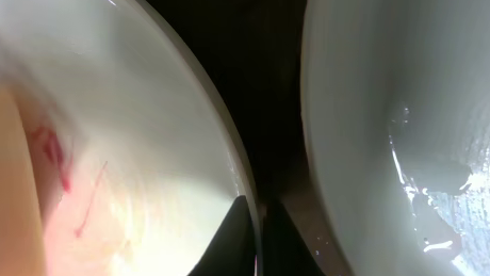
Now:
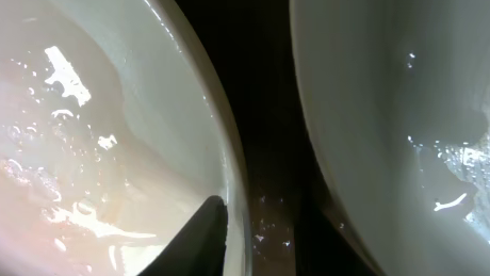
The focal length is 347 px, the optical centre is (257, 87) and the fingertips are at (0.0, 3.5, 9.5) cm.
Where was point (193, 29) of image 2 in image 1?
[205, 71]
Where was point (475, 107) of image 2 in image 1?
[462, 161]
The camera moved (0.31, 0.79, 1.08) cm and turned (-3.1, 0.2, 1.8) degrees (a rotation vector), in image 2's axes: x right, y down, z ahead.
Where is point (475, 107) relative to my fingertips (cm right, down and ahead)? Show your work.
Same point in image 1: (462, 161)
Lens distortion: small
Without the rotation = (462, 161) rotated by (3.1, -0.2, -1.8) degrees = (460, 135)
Shift in y = 135 − 107 = 28 px
Pixels from centre = 135 − 87 = 48 px
Depth = (focal length × move down − pixels from centre × move ahead) ÷ shift = (347 × 0.79 − 48 × 1.08) ÷ 28 = (274.13 − 51.84) ÷ 28 = 222.29 ÷ 28 = 7.9 cm
Right of the camera = (x − centre x) × depth ÷ focal length = (475 − 257) × 7.9 ÷ 347 = 5.0 cm
Down from the camera = (y − centre y) × depth ÷ focal length = (107 − 87) × 7.9 ÷ 347 = 0.5 cm
From the fingertips = (right, down, depth) − fingertips = (5.0, 0.5, 7.9) − (0.0, 3.5, 9.5) = (5.0, -3.0, -1.6) cm
Is that point where the fingertips would close? no
